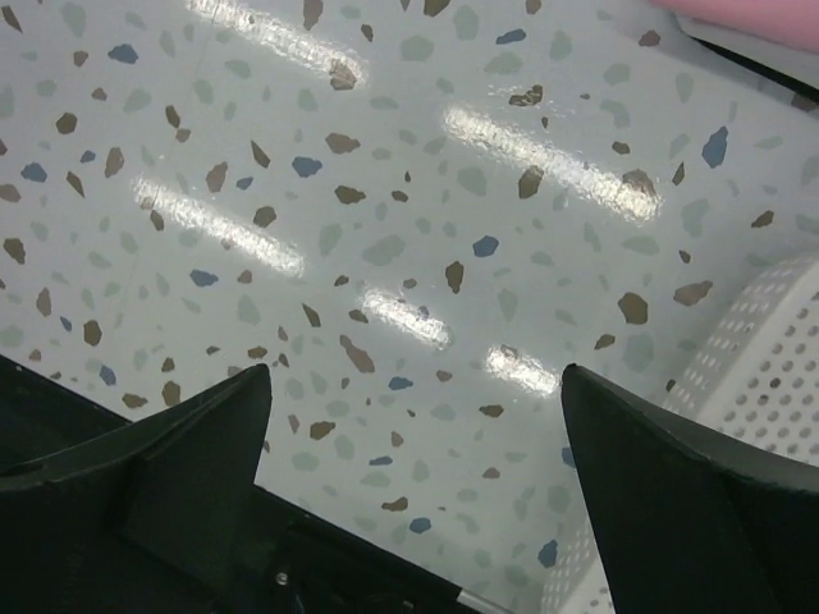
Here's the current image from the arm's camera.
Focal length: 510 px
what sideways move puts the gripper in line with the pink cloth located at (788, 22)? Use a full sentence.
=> With respect to the gripper tips, the lateral displacement of the pink cloth located at (788, 22) is 165 millimetres to the right.
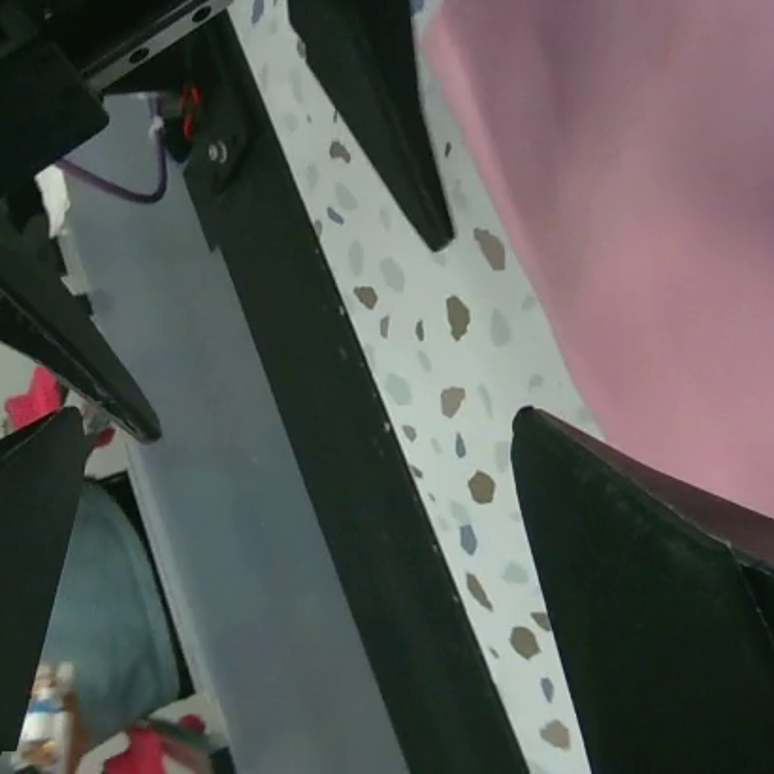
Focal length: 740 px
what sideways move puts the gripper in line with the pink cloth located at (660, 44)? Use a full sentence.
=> With respect to the gripper tips, the lateral displacement of the pink cloth located at (660, 44) is 105 millimetres to the right.
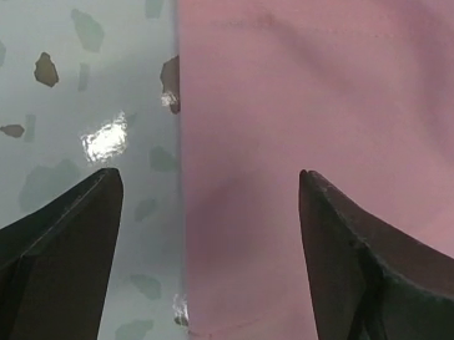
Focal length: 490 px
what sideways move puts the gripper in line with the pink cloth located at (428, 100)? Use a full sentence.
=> With respect to the gripper tips, the lateral displacement of the pink cloth located at (428, 100) is 83 millimetres to the right.
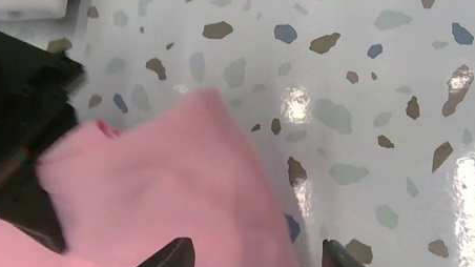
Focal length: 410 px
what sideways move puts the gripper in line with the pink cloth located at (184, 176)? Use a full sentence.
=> With respect to the gripper tips, the lateral displacement of the pink cloth located at (184, 176) is 41 millimetres to the left.
